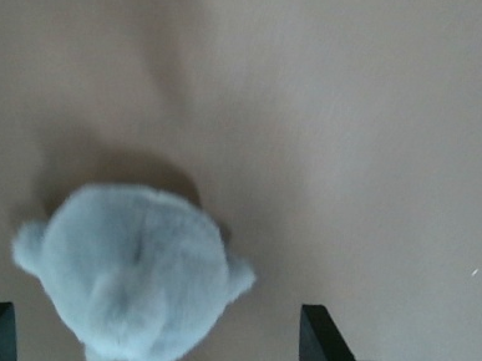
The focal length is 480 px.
### How far to go forward till I'm level with the small grey plush toy, in millimeters?
approximately 45 mm

### The small grey plush toy is on the left or the right of the end effector?
left

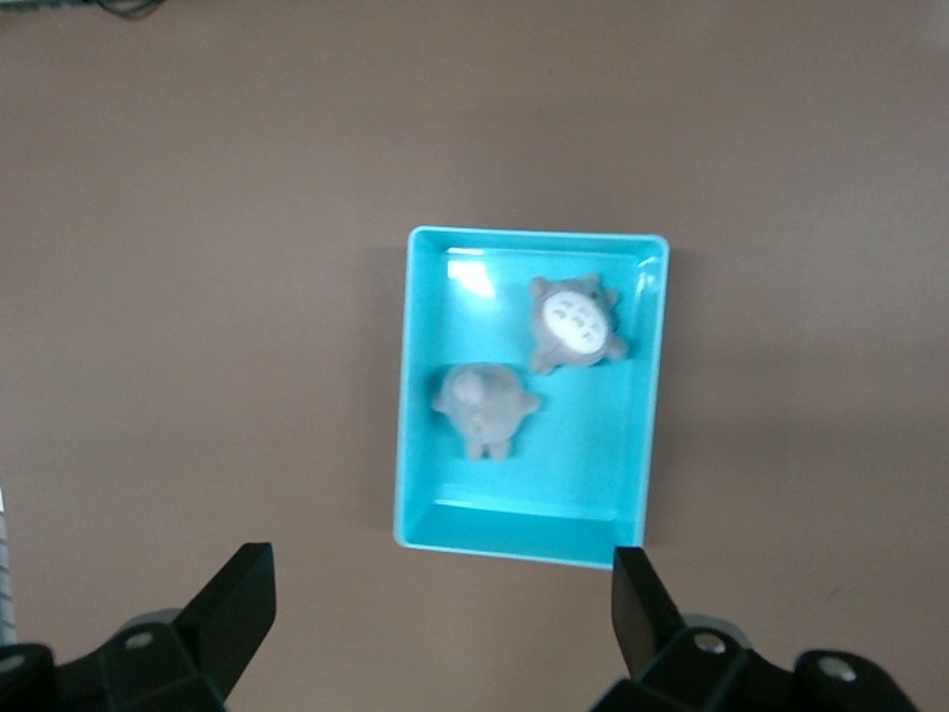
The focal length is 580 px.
### How far to go forward till I'm level with the small grey plush toy at 482,399, in millimeters?
approximately 416 mm

### The small grey plush toy at 482,399 is on the left or the right of the end effector?
right

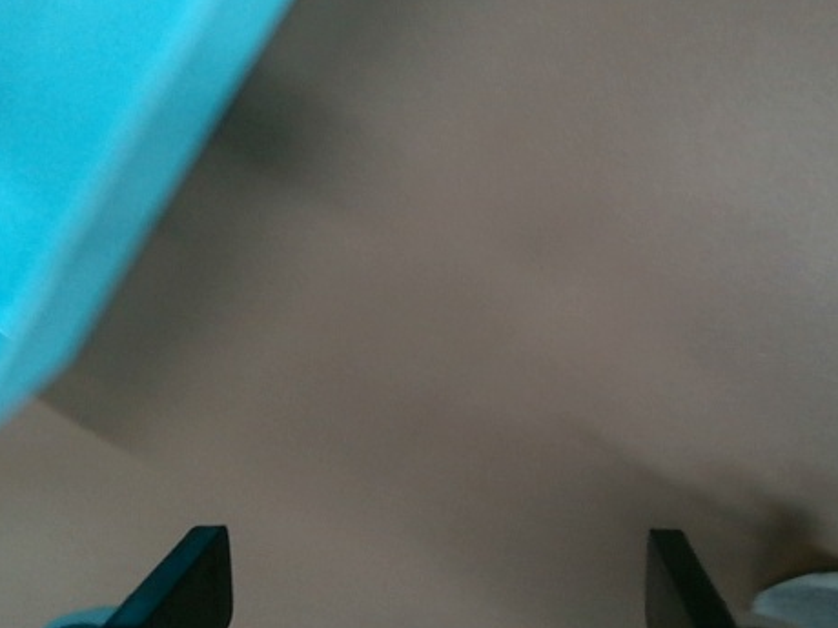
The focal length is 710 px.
### How far to go forward till I'm level with the blue container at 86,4, in millimeters?
approximately 161 mm

### The blue container is on the left or the right of the end effector?
left

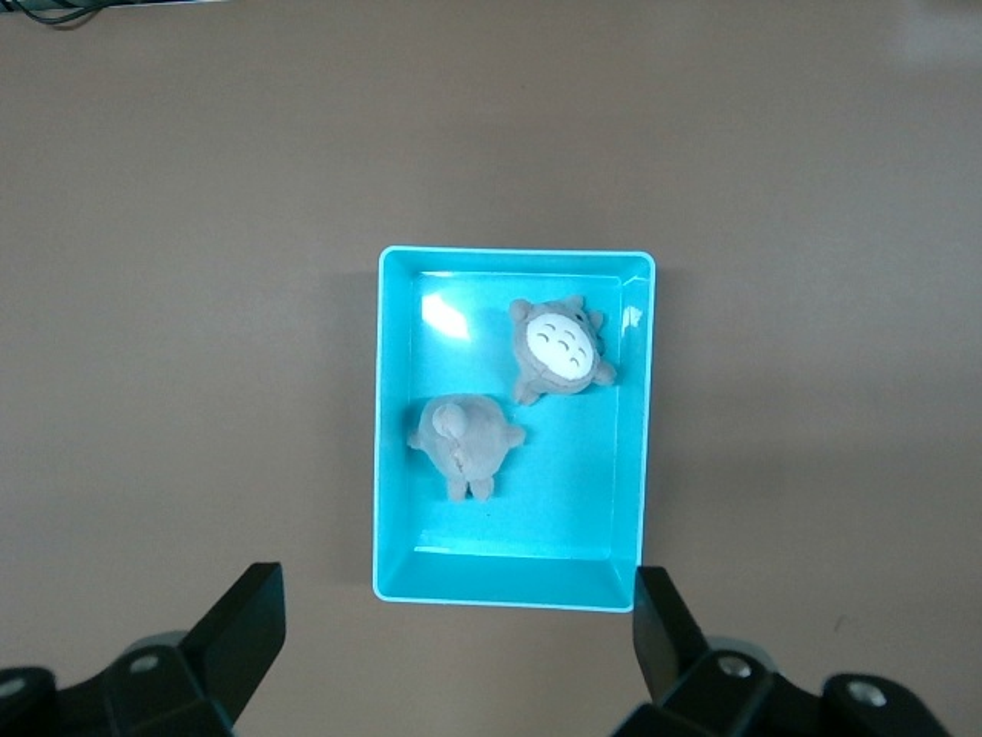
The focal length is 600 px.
### How far to go forward till I'm level with the small grey plush toy at 465,433, in millimeters?
approximately 388 mm

